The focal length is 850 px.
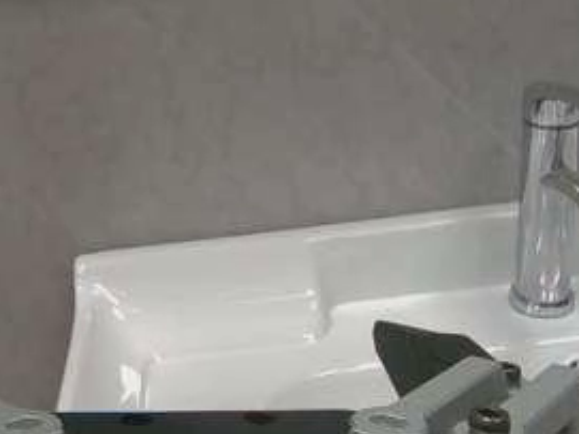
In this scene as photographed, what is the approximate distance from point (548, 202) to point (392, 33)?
0.607 feet

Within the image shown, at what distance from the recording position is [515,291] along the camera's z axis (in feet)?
2.50

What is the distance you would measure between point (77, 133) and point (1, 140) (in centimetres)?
6.9

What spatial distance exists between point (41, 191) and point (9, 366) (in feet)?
0.60

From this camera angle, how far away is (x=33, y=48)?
68.5cm

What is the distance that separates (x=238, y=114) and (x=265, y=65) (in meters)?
0.05

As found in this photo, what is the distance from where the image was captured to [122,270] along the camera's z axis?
74.0cm

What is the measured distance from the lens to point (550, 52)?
75.9 centimetres

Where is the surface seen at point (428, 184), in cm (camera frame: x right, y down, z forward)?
(12.1, -3.0, 78.5)

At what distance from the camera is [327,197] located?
0.78m

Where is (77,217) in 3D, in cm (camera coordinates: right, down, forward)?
(-19.1, 0.1, 74.5)

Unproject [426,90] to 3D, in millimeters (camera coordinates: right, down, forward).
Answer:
(116, -110, 754)

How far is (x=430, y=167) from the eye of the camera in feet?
2.56

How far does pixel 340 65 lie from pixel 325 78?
17 mm

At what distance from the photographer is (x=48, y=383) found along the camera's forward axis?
2.624 ft

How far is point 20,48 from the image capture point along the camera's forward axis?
683 mm

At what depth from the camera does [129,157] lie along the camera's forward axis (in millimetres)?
732

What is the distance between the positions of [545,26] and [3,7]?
0.46 meters
